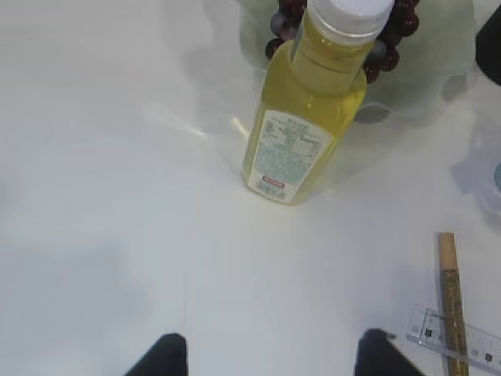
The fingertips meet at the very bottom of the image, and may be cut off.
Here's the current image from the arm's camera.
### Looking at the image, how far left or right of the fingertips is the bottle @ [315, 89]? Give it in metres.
From here, 0.026 m right.

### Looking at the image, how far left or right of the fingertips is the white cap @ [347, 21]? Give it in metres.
From here, 0.037 m right.

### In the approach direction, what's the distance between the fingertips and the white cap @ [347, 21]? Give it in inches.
Looks like 6.5 in.

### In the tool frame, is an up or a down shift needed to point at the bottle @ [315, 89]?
Move up.

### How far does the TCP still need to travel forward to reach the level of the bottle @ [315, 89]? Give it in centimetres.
About 20.2 cm along the axis.

